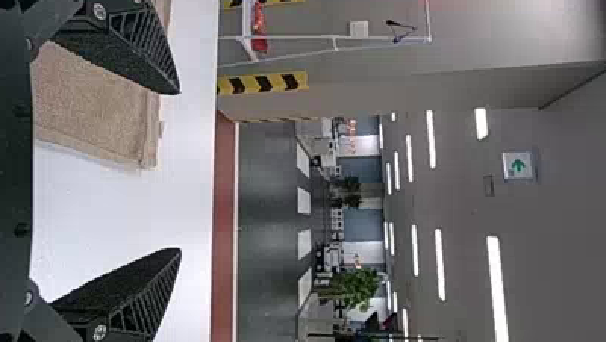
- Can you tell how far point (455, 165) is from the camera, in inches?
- Roughly 201.9 in from the viewpoint.
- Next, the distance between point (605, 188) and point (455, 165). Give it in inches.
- Straight line: 121.6 in.
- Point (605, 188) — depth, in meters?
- 2.078 m from the camera.
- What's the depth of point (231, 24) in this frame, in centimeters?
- Roughly 235.9 cm from the viewpoint.
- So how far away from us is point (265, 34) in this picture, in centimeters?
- That's 231.2 cm.
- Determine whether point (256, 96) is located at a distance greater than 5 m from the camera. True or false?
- false
